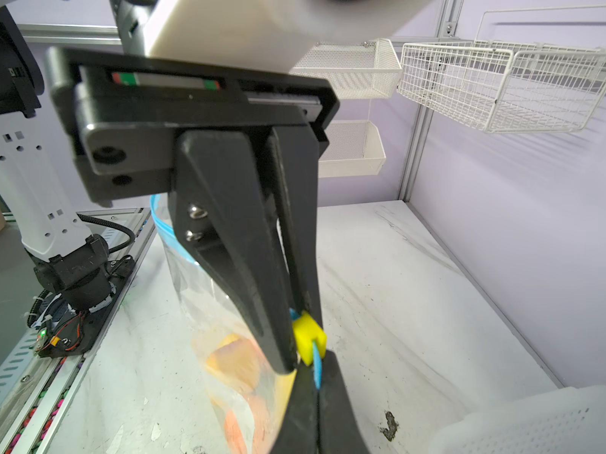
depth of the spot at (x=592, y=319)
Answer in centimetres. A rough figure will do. 35
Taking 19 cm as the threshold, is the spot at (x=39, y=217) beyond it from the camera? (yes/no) Yes.
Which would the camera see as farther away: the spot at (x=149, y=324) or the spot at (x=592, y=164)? spot at (x=149, y=324)
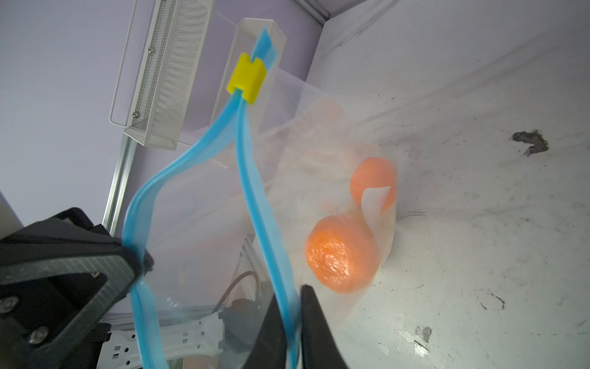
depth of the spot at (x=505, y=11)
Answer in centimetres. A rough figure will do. 27
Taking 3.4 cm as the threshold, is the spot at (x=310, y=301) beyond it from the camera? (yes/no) Yes.
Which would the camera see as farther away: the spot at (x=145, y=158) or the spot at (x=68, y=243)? spot at (x=145, y=158)
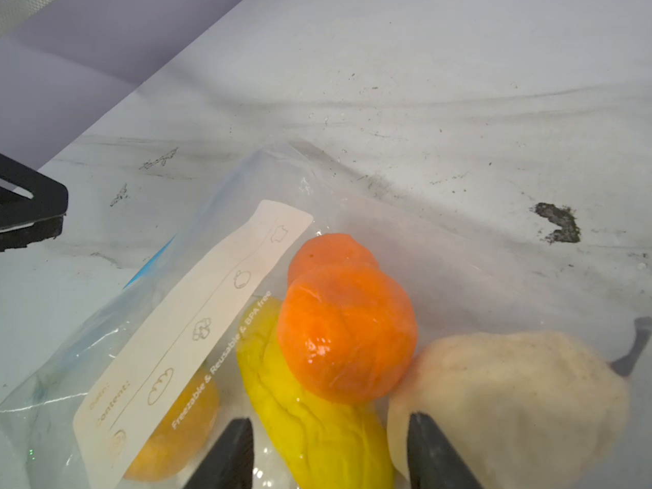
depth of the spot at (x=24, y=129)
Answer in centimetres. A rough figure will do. 46
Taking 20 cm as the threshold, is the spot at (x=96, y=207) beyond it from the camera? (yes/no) Yes.
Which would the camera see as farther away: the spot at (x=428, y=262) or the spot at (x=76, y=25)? spot at (x=76, y=25)
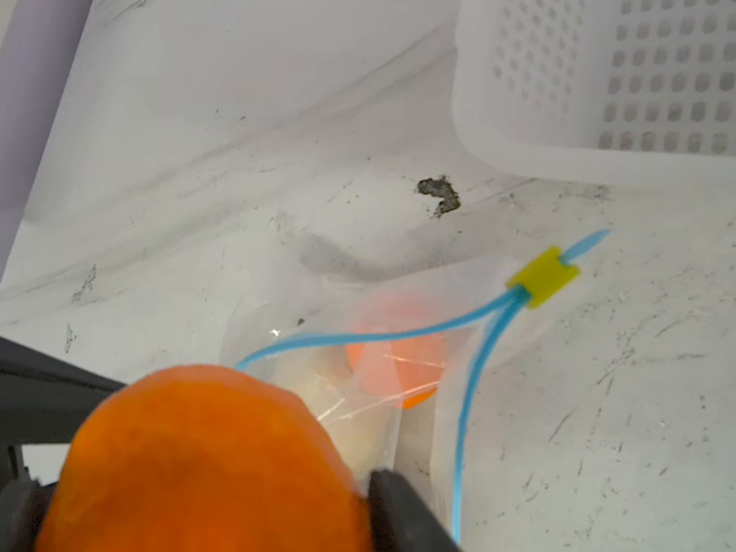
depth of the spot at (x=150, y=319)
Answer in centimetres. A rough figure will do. 50
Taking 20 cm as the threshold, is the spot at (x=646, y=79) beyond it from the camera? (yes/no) Yes.
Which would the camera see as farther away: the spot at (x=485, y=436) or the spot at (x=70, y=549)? spot at (x=485, y=436)
